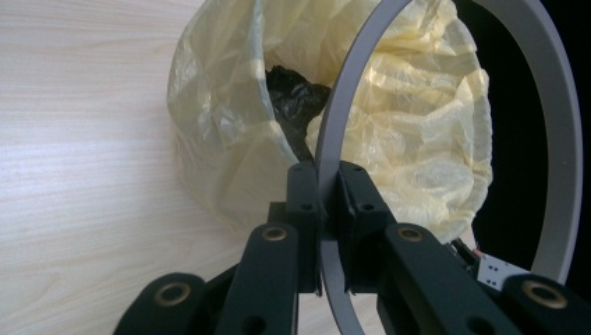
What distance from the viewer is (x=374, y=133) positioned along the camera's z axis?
0.795 ft

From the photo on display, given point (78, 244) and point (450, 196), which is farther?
point (78, 244)

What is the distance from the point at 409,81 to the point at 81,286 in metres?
0.355

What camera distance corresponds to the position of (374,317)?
0.465 m

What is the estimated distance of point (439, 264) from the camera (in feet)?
0.199

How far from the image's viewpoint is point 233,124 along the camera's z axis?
0.148 metres

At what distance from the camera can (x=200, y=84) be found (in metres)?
0.168

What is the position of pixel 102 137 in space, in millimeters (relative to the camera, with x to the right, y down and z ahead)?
(-205, -32, 319)

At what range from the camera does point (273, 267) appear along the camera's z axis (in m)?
0.061

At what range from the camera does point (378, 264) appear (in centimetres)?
7.9

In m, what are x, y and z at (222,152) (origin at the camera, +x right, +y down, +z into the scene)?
(-0.039, -0.008, 0.162)

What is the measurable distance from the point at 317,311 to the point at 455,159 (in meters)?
0.292

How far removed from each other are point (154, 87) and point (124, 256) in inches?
7.54

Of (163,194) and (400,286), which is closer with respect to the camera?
(400,286)

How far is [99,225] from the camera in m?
0.304

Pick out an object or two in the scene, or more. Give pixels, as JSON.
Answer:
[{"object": "grey ring", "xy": [335, 126]}]

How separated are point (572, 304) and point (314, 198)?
56 millimetres

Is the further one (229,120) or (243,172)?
(243,172)
